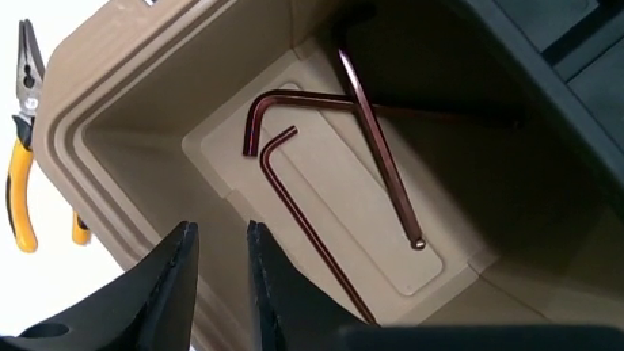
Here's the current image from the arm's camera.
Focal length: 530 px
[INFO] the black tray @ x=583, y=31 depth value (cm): 21.5
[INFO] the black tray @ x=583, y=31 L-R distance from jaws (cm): 14.4 to the right
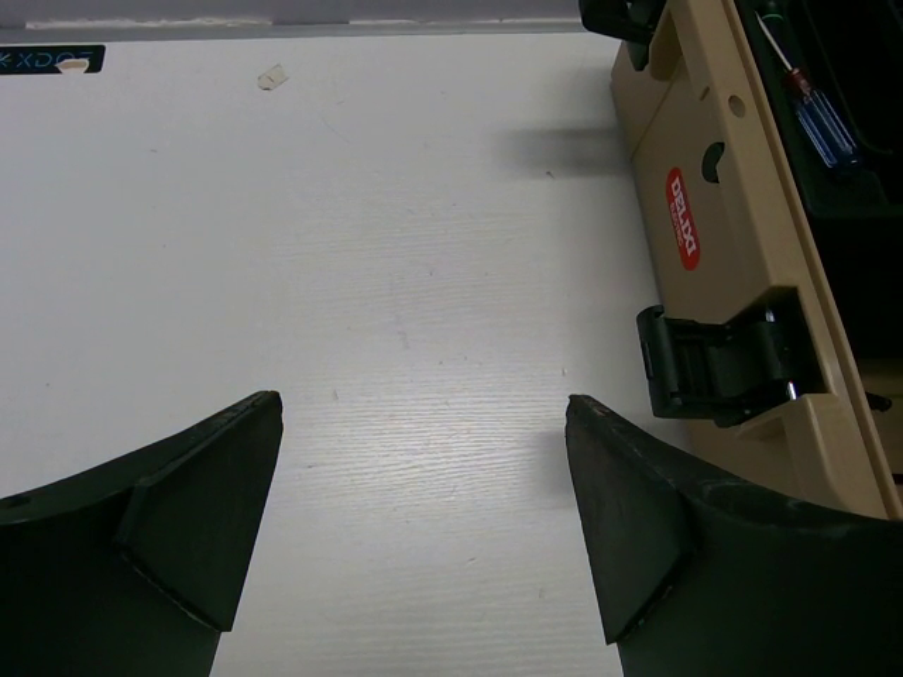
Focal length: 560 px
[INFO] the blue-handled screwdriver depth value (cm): 32.5
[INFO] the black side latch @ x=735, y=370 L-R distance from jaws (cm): 14.9 to the right
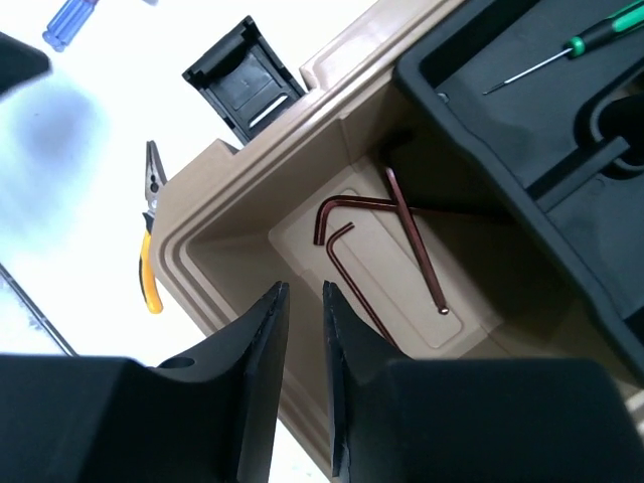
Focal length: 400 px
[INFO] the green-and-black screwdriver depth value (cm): 20.9
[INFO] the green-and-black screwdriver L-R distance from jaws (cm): 15.5 to the right
